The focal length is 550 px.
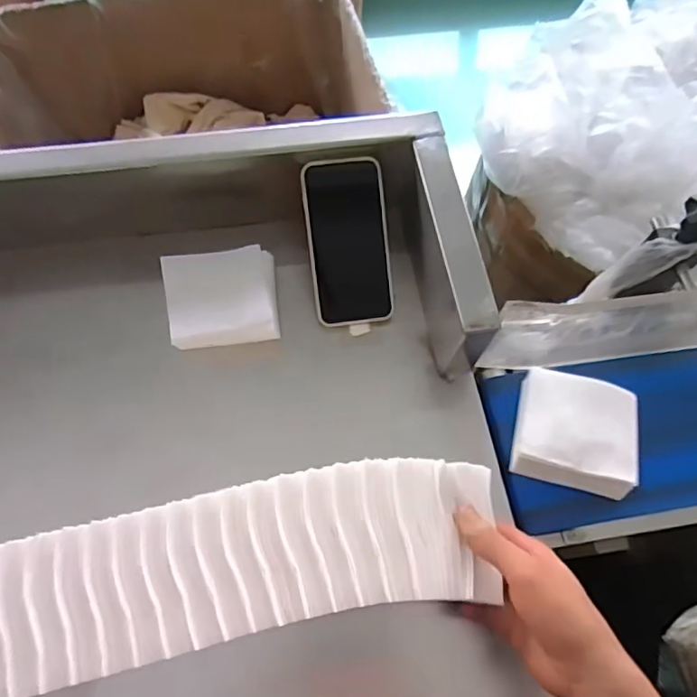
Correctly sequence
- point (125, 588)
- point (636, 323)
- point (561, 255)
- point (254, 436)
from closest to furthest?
point (125, 588) → point (636, 323) → point (254, 436) → point (561, 255)

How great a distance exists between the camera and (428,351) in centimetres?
53.8

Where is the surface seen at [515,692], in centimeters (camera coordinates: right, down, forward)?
(14.0, 28.7, 46.3)

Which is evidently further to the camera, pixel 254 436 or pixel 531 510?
pixel 254 436

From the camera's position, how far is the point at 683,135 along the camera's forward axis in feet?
2.684

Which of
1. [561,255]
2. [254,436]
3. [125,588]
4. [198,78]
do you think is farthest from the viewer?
[198,78]

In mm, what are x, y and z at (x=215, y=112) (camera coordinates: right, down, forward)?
(-228, -404, 948)

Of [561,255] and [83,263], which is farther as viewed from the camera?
[561,255]

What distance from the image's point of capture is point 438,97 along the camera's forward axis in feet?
4.417

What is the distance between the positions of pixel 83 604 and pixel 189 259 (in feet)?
0.983

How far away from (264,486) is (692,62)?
994 mm

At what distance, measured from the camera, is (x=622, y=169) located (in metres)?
0.871

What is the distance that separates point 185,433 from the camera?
20.65 inches

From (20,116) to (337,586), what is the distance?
0.909m

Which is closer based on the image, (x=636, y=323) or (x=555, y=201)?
(x=636, y=323)

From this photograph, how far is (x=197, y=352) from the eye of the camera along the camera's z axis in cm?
52.7

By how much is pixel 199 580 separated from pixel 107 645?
64 millimetres

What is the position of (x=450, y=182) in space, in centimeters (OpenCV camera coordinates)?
(9.1, -14.9, 49.7)

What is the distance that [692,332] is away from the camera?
514 millimetres

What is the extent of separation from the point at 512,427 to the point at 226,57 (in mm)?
831

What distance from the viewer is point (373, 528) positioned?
0.386m

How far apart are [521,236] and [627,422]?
1.668 ft

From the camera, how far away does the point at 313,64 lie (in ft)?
3.267
